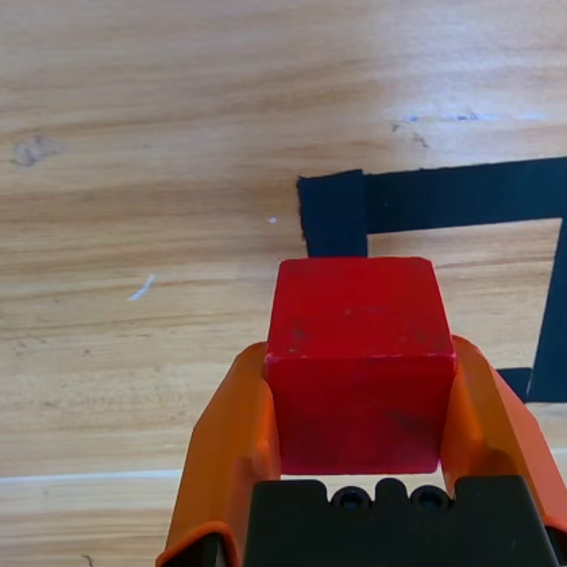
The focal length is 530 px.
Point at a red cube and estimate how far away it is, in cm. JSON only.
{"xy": [359, 361], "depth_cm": 11.1}
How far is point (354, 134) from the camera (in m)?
0.154
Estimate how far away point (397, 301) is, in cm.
12.3
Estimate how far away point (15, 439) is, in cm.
23.0
